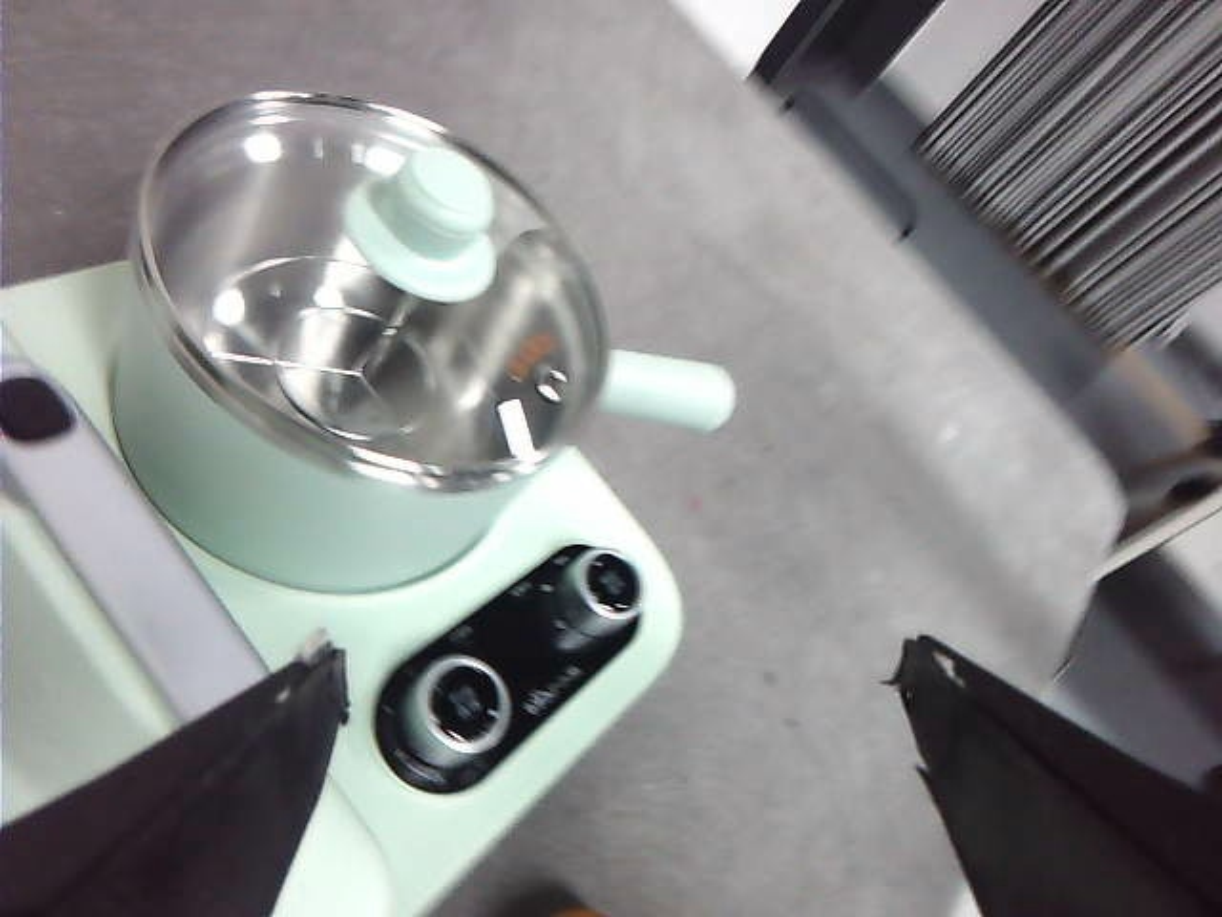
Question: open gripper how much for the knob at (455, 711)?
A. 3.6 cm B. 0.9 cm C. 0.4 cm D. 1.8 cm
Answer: A

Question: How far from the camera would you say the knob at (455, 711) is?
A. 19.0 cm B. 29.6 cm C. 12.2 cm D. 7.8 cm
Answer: B

